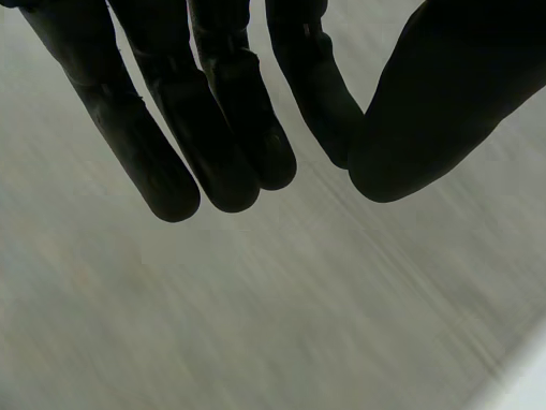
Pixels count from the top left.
<question>Need depth of the spot at pixel (291, 237) from the camera. Use a full sentence.</question>
<answer>In camera coordinates, the spot at pixel (291, 237) has a depth of 520 mm.</answer>
<question>Using depth, how far is the spot at pixel (326, 179) from the spot at pixel (291, 237)? Use a full sentence.</question>
<answer>A string stretched from the spot at pixel (326, 179) to the spot at pixel (291, 237) would measure 88 mm.</answer>
<question>What's the z-distance of the spot at pixel (418, 359) from the camera? Use a full sentence.</question>
<answer>The z-distance from the camera to the spot at pixel (418, 359) is 512 mm.</answer>
<question>distance camera the spot at pixel (292, 272)
Use a full sentence.</question>
<answer>From where the picture was taken, the spot at pixel (292, 272) is about 512 mm away.</answer>
<question>how far is the spot at pixel (14, 328) from the spot at pixel (371, 297) in real life
Use a full sentence.</question>
<answer>distance from the spot at pixel (371, 297) to the spot at pixel (14, 328) is roughly 414 mm</answer>
<question>Find the distance between the spot at pixel (326, 179) and the camera. Use a full sentence.</question>
<answer>The camera's distance to the spot at pixel (326, 179) comes out to 540 mm.</answer>
<question>Between the spot at pixel (292, 272) and the spot at pixel (335, 194), how far is it? Use a full sentence.</question>
<answer>The 3D distance between the spot at pixel (335, 194) and the spot at pixel (292, 272) comes to 113 mm.</answer>
<question>How far into the scene is the spot at pixel (335, 194), counting from the camera? Use a full sentence.</question>
<answer>Relative to the camera, the spot at pixel (335, 194) sits at a depth of 538 mm.</answer>
